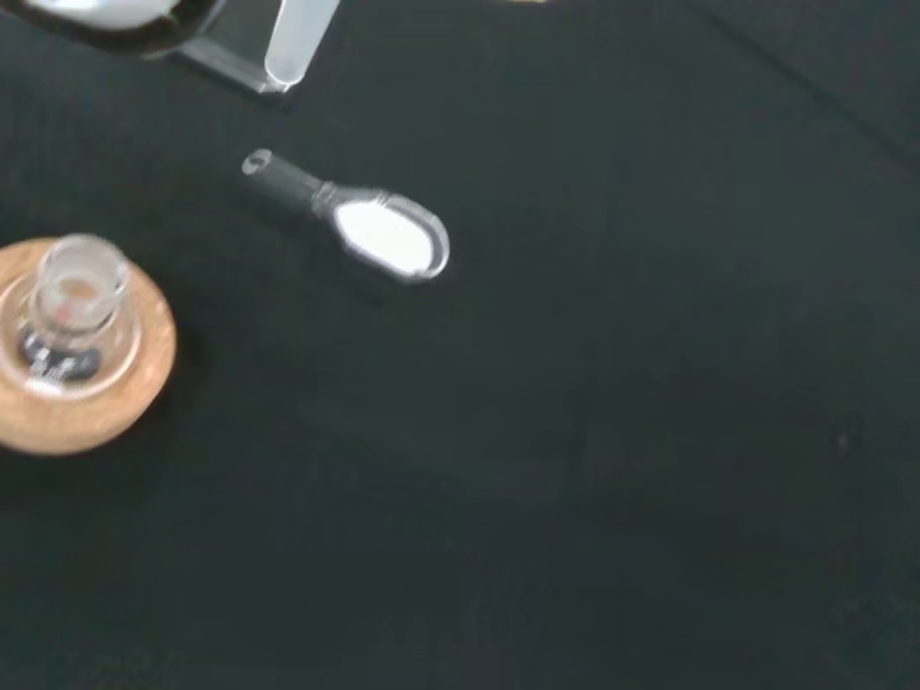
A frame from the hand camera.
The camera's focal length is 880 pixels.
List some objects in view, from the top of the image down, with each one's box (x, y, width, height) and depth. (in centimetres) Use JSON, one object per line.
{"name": "white plastic spatula", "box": [243, 150, 207, 132], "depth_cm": 44.2}
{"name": "glass flask", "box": [0, 234, 142, 166], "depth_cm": 29.6}
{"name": "round cork stand", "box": [0, 239, 175, 217], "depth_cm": 31.2}

